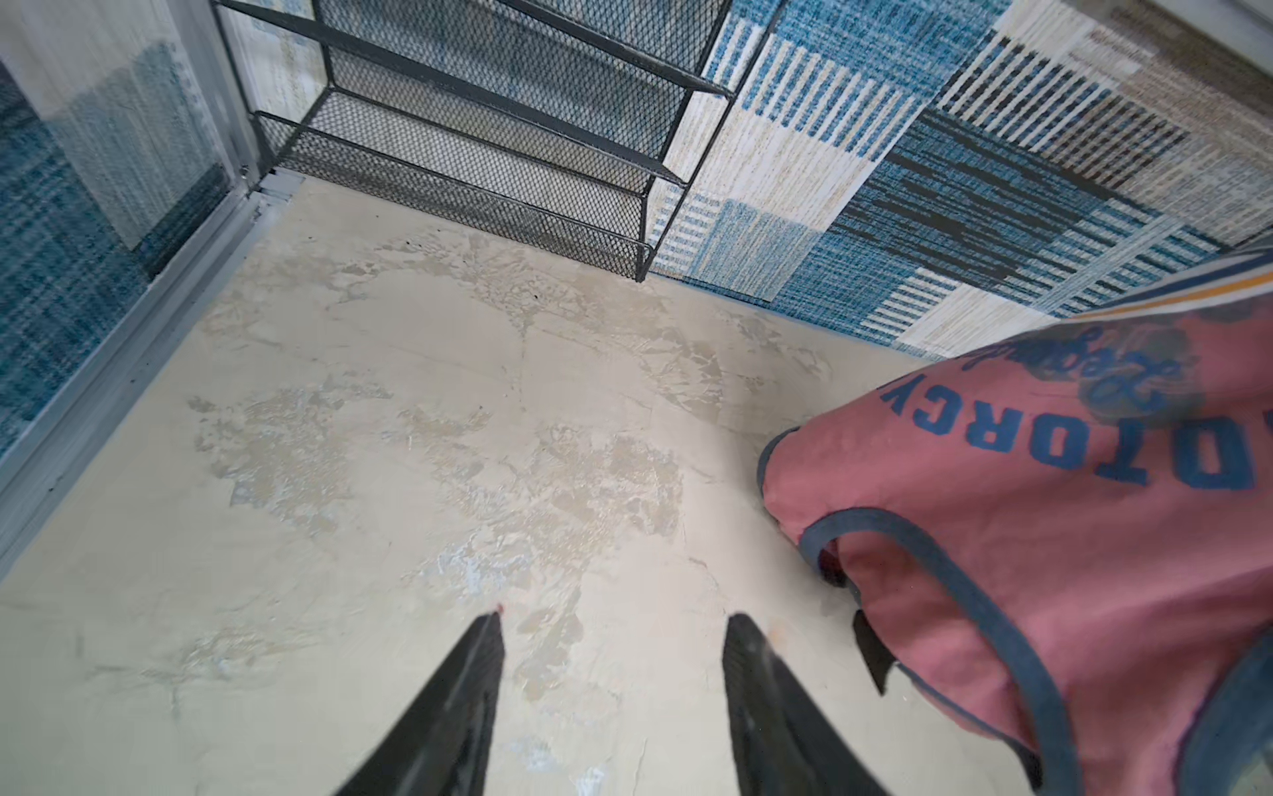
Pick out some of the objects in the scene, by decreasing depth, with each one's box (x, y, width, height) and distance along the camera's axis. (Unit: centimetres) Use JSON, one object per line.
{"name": "blue white woven rug", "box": [653, 0, 620, 358], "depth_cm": 47.7}
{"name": "black wire mesh shelf", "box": [213, 0, 516, 281], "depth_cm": 42.9}

